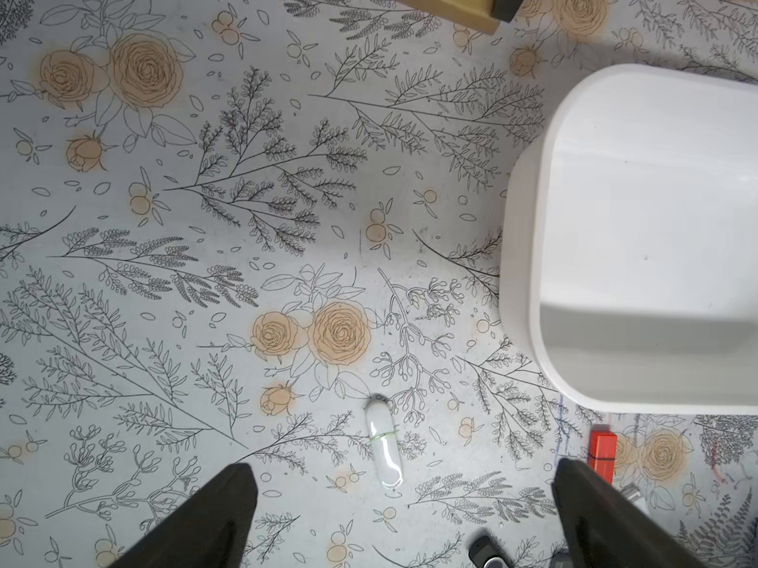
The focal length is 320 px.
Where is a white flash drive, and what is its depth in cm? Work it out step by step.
Location: (381, 432)
Edges: (375, 398), (391, 488)
Span in pixels = sqrt((391 - 375)^2 + (488 - 398)^2) = 91 px
Physical span ≈ 5.9 cm
Depth = focal length * physical span / span in pixels = 320 * 5.9 / 91 = 20.7 cm
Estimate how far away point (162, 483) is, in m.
0.20
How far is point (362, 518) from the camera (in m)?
0.22
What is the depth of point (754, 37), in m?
0.24
